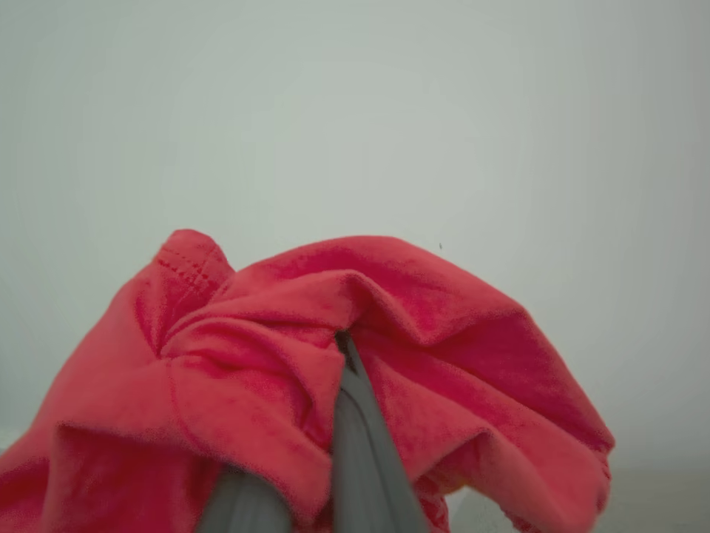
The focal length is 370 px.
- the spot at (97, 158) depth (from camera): 63.3 centimetres
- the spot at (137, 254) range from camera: 64.8 centimetres
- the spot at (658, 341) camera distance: 50.5 centimetres
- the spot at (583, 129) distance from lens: 48.5 centimetres
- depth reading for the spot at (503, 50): 48.9 centimetres
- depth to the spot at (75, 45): 60.3 centimetres
